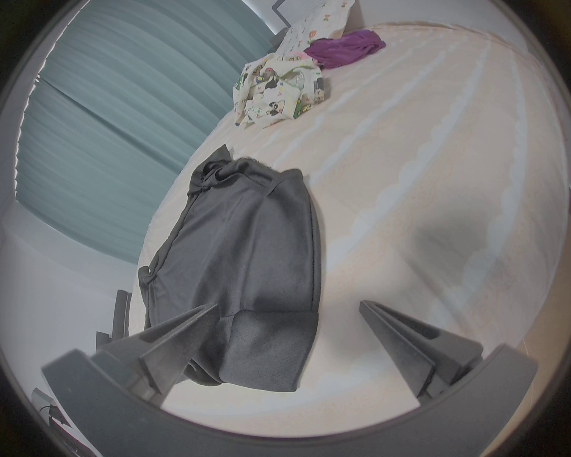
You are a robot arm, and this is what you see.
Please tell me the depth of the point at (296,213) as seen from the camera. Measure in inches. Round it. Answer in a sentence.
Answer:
Seen from the camera, the point at (296,213) lies at a depth of 5 inches.
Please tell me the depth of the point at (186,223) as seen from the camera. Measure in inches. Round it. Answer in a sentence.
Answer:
Seen from the camera, the point at (186,223) lies at a depth of 14 inches.
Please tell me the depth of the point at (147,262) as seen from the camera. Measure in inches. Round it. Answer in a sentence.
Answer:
Seen from the camera, the point at (147,262) lies at a depth of 23 inches.
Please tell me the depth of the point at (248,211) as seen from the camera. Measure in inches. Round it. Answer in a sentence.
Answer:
Seen from the camera, the point at (248,211) lies at a depth of 8 inches.
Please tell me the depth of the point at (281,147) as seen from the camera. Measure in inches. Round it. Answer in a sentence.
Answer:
Seen from the camera, the point at (281,147) lies at a depth of 9 inches.
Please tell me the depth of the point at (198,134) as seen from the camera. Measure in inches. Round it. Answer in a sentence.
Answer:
Seen from the camera, the point at (198,134) lies at a depth of 47 inches.
